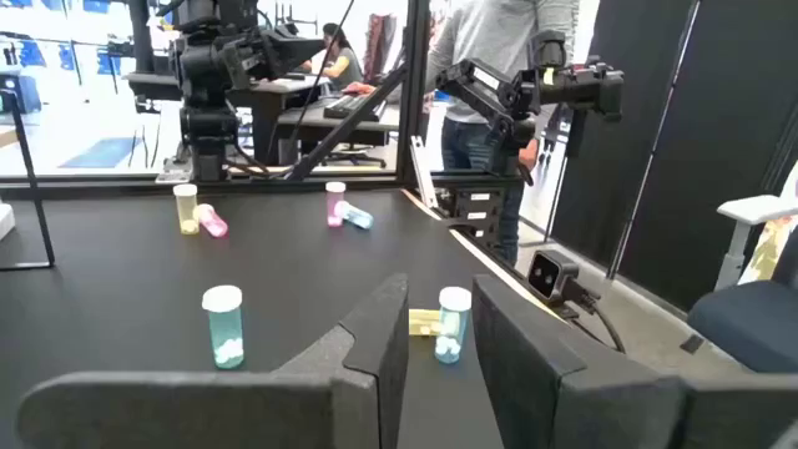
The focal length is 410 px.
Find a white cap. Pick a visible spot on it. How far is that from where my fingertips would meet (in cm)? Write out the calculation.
Where the fingertips would meet: at (439, 299), depth ≈ 11.0 cm
White cap: at (222, 297), depth ≈ 30.3 cm
Forward = object depth - fingertip depth = 30.3 - 11.0 = 19.3 cm
Right of the fingertips ≈ -14.6 cm
Down from the fingertips ≈ 3.3 cm
Total distance = √(forward² + right² + down²) = √(19.3² + (-14.6)² + 3.3²) = 24.4 cm
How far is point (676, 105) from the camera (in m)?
1.883
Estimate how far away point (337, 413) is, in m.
0.041
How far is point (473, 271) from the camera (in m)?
0.506
